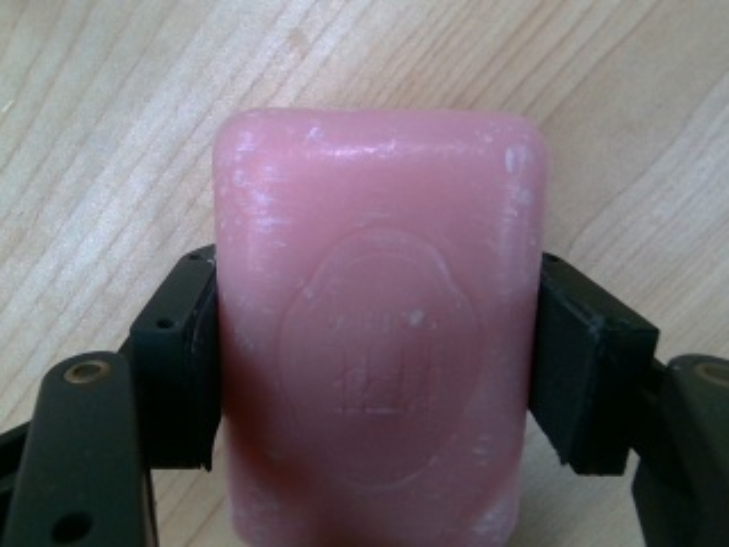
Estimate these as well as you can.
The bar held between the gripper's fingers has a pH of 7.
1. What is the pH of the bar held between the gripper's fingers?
The bar has a pH of 7.
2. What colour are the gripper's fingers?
The gripper's fingers are black.
3. Distance from camera: which is greater, the surface at (716, 331) or the surface at (636, 372)? Answer in a sentence.
Between the surface at (716, 331) and the surface at (636, 372), the one lying at greater depth is the surface at (716, 331).
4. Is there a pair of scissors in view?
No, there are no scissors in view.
5. depth of the surface at (495, 317)
A rough figure will do. Answer in a sentence.
The z-distance from the camera to the surface at (495, 317) is 7 centimeters.
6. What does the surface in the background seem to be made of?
Light-coloured wood.
7. Please tell me the depth of the surface at (465, 395) as seen from the camera. A rough figure will do. Answer in a sentence.
From where the picture was taken, the surface at (465, 395) is about 7 centimeters away.
8. Which is at a greater distance from the camera, the pink soap bar at (377, 331) or the surface at (181, 504)? Answer in a sentence.
Checking the pink soap bar at (377, 331) against the surface at (181, 504), the farther from the camera turns out to be the surface at (181, 504).
